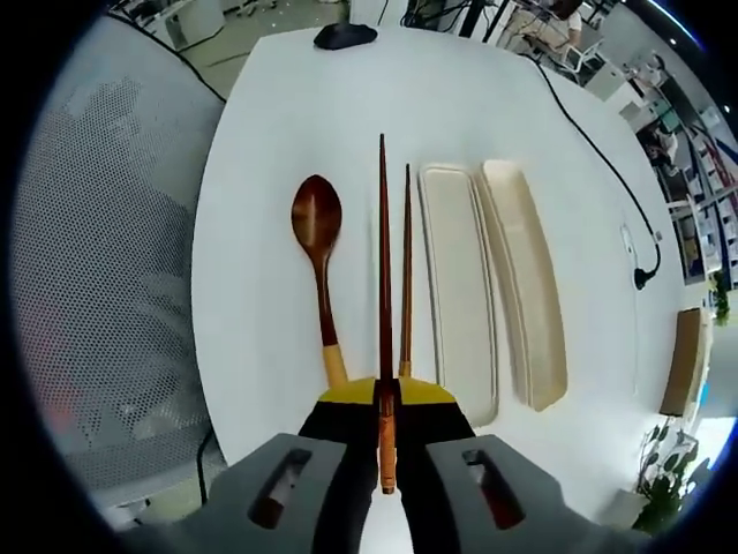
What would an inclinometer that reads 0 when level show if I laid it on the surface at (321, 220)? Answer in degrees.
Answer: 20
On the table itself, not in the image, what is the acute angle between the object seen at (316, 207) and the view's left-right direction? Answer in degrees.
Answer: 85
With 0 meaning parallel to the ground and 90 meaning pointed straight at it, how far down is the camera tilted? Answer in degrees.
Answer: 79
